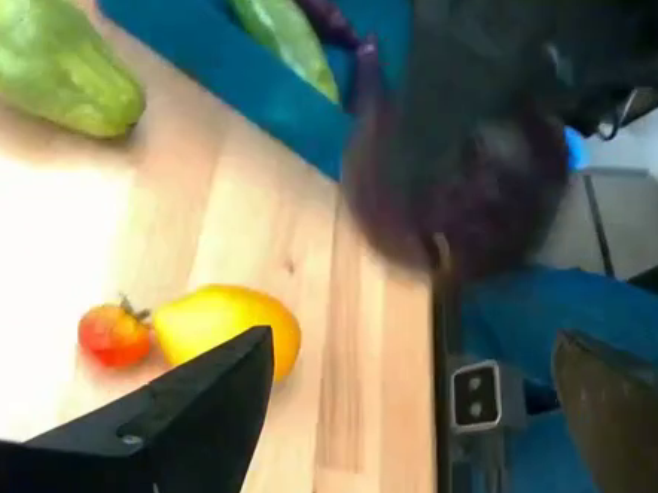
the cucumber at (286,37) sideways correction: 3.0 in to the left
the cucumber at (286,37) camera distance: 14.8 in
the cucumber at (286,37) up/down offset (gripper frame): 3.8 in up
